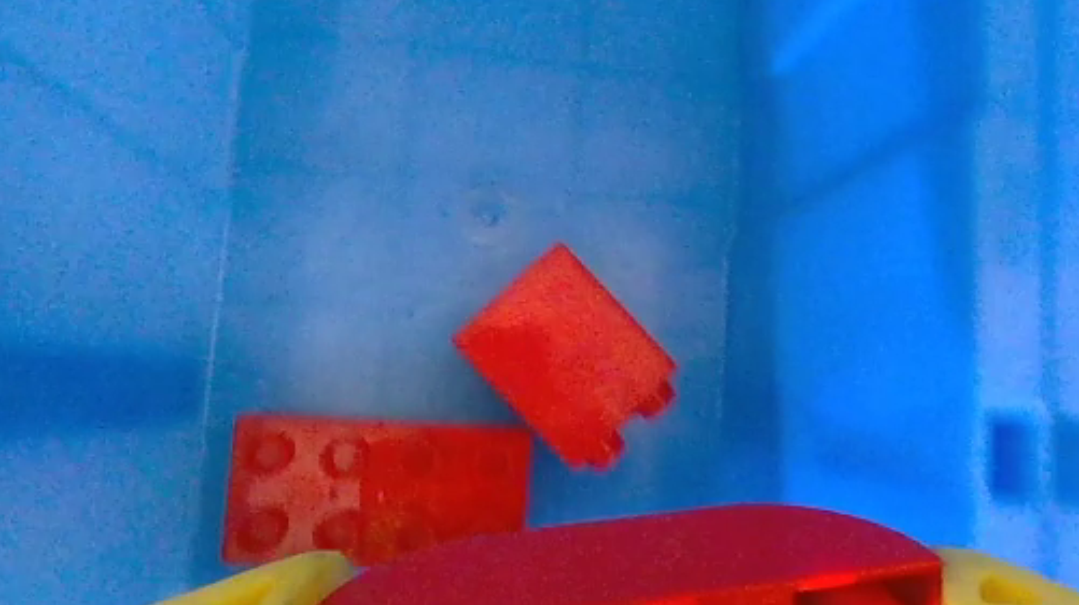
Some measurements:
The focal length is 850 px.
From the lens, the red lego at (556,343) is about 17.9 cm away.
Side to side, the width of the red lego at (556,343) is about 3.7 cm.
